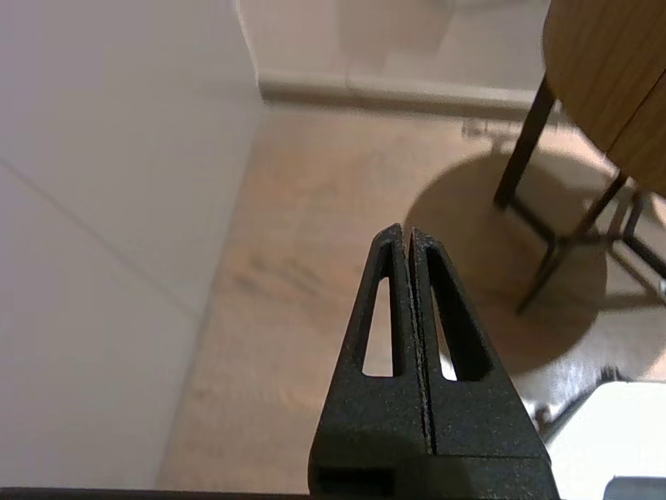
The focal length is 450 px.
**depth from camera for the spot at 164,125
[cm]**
roughly 73.9 centimeters

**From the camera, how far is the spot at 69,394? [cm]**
roughly 61.3 centimeters

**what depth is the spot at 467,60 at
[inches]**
roughly 37.2 inches

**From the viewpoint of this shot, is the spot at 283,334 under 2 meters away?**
yes

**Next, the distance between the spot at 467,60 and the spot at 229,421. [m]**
roughly 0.862 meters

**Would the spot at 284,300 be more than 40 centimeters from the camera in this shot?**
yes

